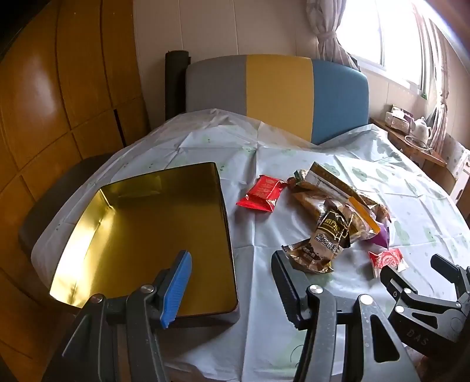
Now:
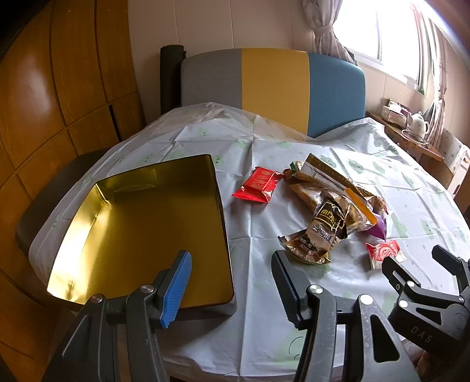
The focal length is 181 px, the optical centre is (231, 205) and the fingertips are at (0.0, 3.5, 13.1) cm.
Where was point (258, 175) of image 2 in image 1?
[262, 184]
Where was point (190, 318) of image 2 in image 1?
[192, 325]
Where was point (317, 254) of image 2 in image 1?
[321, 263]
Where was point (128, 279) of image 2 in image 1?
[130, 282]
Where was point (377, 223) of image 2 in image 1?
[380, 231]
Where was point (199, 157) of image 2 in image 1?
[203, 164]
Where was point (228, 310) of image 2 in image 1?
[231, 318]
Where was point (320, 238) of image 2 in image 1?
[323, 248]
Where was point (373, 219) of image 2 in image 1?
[376, 227]
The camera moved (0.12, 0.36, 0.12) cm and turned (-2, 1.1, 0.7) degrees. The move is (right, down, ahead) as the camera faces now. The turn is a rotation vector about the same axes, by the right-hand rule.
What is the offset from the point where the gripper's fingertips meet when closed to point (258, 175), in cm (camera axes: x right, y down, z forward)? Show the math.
In image 1: (262, 184)
Lens distortion: small
With the camera's turn undone = (262, 184) rotated by (2, -1.1, -0.7) degrees = (258, 177)
Shift in y = 177 - 175 = 2 px, too small to triangulate
Depth ≈ 33.8 cm
Right of the camera ≈ 5.2 cm
Down from the camera ≈ -5.7 cm
From the fingertips = (right, down, depth) - fingertips = (5.2, -5.7, 33.8) - (0.0, 3.5, 13.1) = (5.2, -9.2, 20.7) cm
Is that point where the fingertips would close? no
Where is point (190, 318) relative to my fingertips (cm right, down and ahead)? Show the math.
In image 1: (192, 325)
Lens distortion: too large to triangulate
Depth ≈ 16.8 cm
Right of the camera ≈ -4.4 cm
Down from the camera ≈ 12.3 cm
From the fingertips = (right, down, depth) - fingertips = (-4.4, 12.3, 16.8) - (0.0, 3.5, 13.1) = (-4.4, 8.8, 3.7) cm
Is that point where the fingertips would close? no
